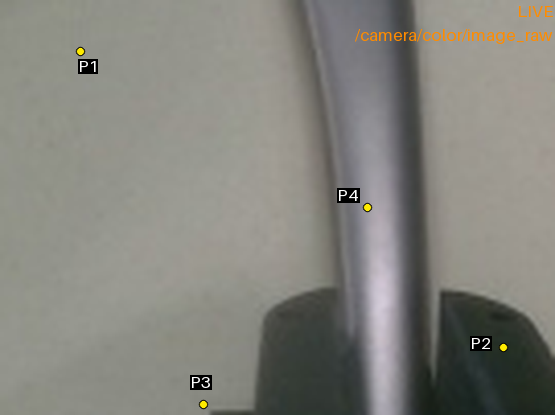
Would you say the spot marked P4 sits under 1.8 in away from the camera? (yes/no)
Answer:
No.
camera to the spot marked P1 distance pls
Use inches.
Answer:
5.1
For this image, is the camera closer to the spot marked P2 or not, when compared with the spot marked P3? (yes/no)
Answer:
Yes.
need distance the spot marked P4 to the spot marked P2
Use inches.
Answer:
0.9
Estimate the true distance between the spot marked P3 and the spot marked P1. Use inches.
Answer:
2.1
